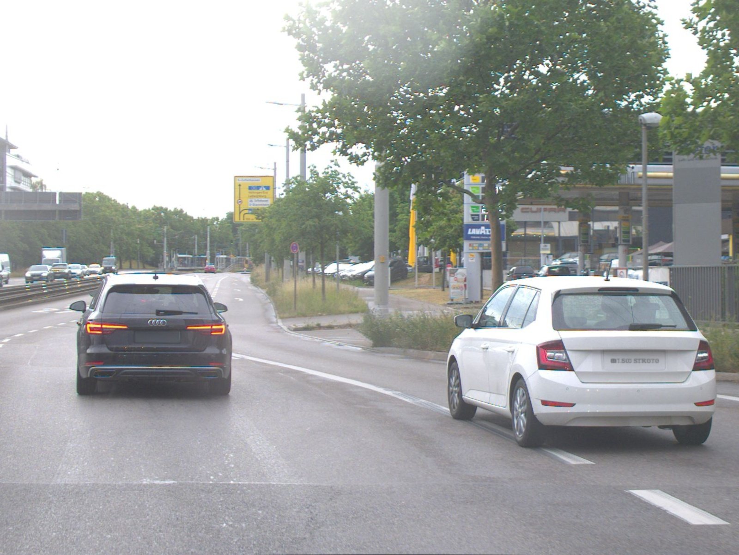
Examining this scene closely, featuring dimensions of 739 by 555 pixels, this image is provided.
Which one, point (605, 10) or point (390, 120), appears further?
point (390, 120)

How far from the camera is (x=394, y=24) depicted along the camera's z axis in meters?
29.9

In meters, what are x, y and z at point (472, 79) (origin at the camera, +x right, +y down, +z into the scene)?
(1.82, -3.46, 27.89)

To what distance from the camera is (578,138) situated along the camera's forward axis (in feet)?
109

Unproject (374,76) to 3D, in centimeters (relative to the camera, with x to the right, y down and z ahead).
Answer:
(10, -410, 3258)

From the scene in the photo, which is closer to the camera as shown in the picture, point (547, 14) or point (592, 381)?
point (592, 381)

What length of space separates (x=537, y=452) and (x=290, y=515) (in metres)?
3.96

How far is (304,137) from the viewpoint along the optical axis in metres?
33.0

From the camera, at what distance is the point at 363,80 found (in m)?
30.4

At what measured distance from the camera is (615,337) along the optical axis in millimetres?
12541

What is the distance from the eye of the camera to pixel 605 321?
12.5 meters

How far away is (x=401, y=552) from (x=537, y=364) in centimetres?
485

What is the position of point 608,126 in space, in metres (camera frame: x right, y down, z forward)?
(4.28, -2.69, 28.36)

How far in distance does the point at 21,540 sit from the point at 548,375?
5125mm

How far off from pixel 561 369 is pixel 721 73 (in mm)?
10285

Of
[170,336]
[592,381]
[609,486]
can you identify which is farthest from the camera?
[170,336]

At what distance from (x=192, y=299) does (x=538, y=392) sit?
17.5 ft

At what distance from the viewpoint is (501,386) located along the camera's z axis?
14464 millimetres

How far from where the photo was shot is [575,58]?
91.0 feet

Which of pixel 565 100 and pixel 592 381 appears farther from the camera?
pixel 565 100

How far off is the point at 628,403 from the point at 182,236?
642 cm

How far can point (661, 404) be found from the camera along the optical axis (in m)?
12.4

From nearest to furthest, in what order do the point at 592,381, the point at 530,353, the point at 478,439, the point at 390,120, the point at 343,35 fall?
the point at 592,381 < the point at 530,353 < the point at 478,439 < the point at 343,35 < the point at 390,120
